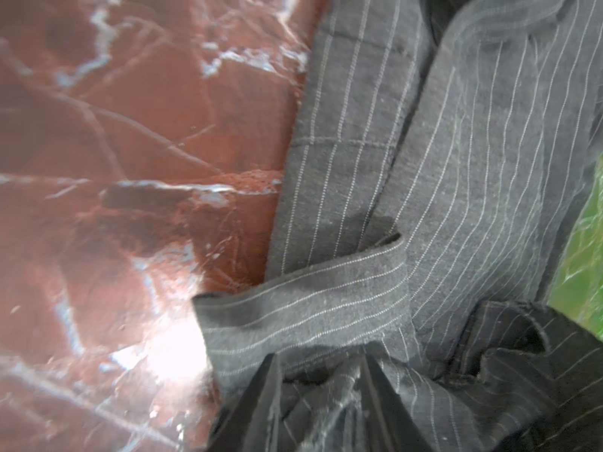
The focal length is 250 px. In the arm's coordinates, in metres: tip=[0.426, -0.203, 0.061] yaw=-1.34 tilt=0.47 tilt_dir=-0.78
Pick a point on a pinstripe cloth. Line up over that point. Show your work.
Pinstripe cloth: at (452, 137)
Spot straight below the gripper: (296, 331)
Error right in the image ≈ 0.074 m
Error up in the image ≈ 0.081 m
Image right, in the arm's axes = (cos(yaw), sin(yaw)) = (cos(-1.34), sin(-1.34)) = (0.229, -0.973)
Image up, in the arm's axes = (-sin(yaw), cos(yaw)) = (0.973, 0.229)
Move = error right · image right + error up · image up = 0.074 · (0.229, -0.973) + 0.081 · (0.973, 0.229) = (0.096, -0.053) m
Target = tip + move = (0.426, -0.203) + (0.096, -0.053) = (0.522, -0.256) m
Length of the move = √(0.096² + (-0.053)²) = 0.110 m
Lined up already (within 0.02 m)? 0.110 ≥ 0.02, so no
